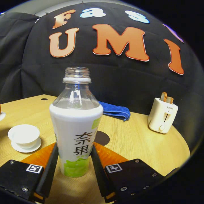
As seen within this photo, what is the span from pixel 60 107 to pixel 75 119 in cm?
1.9

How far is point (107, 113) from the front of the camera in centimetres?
47.8

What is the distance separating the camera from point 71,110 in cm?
7.4

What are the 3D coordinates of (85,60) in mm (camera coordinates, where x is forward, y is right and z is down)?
(518, -89, -298)

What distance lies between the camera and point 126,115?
0.448 m

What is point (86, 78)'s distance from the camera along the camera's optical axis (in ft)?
0.291

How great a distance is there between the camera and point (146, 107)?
0.526 meters

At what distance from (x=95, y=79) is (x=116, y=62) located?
0.568ft

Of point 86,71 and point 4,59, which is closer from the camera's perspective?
point 86,71

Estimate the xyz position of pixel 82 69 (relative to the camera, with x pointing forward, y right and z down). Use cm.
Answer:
(8.5, -1.8, -3.8)

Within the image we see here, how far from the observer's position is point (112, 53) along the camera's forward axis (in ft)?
1.528

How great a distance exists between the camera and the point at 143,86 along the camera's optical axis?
48.7 centimetres

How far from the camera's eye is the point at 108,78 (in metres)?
0.523

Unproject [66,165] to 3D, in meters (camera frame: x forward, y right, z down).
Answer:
(0.098, -0.043, 0.109)

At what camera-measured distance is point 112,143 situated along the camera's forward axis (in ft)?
0.878

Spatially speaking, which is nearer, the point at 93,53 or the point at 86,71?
the point at 86,71

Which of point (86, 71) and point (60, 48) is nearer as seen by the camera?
point (86, 71)

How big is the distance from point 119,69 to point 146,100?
253 millimetres

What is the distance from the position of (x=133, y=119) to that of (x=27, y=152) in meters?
0.492

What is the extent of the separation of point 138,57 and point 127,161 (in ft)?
1.750

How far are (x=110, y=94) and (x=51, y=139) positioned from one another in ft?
1.394
